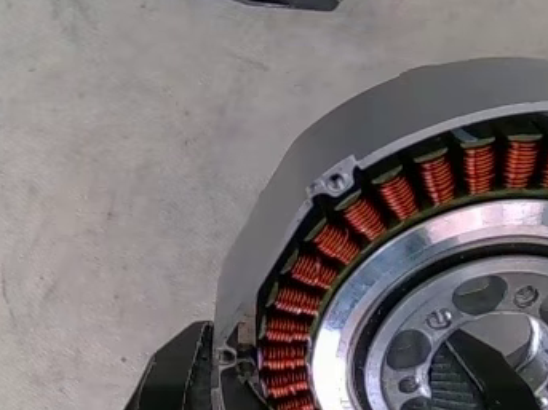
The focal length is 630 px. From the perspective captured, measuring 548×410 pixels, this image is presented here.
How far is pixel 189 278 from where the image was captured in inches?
7.37

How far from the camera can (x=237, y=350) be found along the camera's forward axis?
9.6 cm

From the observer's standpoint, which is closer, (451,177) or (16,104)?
(451,177)

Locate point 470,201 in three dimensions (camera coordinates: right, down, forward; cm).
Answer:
(2.7, 0.0, 8.7)

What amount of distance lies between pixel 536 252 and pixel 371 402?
3.4 cm

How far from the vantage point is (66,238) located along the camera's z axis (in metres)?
0.19

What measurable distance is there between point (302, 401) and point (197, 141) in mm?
104

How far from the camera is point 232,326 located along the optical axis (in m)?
0.09

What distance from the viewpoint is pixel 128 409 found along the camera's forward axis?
0.07 m

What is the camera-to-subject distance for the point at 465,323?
0.316 ft

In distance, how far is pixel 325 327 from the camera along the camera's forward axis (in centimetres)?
9.3

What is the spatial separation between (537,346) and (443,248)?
28mm

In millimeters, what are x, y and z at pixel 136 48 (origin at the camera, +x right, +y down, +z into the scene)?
(-40, -46, 189)

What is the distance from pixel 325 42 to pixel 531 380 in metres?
0.11

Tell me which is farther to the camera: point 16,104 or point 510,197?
point 16,104

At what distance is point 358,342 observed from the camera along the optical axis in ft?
0.31

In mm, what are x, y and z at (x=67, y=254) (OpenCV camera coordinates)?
(-62, 15, 188)

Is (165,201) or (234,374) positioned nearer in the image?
(234,374)

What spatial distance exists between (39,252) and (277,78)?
0.09m

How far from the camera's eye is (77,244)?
18.8cm
